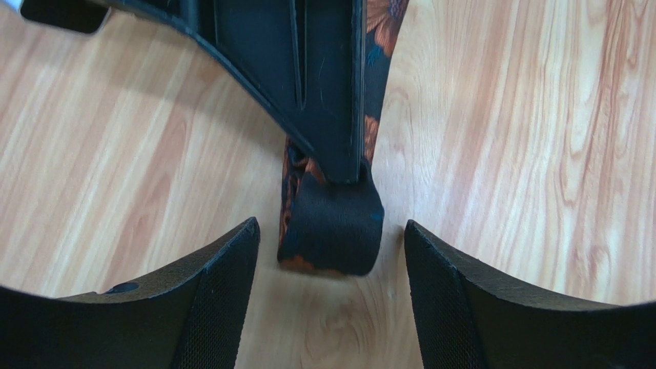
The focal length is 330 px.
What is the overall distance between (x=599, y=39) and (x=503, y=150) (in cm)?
8.5

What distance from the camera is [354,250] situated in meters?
0.13

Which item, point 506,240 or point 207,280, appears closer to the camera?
point 207,280

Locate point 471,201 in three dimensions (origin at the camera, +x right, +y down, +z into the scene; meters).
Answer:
(0.066, 0.007, 0.158)

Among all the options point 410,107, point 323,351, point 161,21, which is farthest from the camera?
point 410,107

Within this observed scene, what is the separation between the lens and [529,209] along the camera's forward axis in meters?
0.16

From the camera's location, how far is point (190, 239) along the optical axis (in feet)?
0.50

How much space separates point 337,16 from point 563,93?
12.9 centimetres

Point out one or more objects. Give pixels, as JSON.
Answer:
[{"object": "tie", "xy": [333, 231]}]

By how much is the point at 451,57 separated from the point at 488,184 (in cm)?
6.9

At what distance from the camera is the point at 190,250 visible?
6.01 inches

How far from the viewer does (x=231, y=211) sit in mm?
156

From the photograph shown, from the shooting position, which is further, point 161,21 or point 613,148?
point 613,148

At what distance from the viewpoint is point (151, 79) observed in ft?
0.56

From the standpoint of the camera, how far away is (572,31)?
17.6cm

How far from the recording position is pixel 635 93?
16.9cm

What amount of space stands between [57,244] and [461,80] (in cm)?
21.1

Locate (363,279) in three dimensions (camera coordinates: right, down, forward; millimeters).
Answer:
(14, 41, 151)
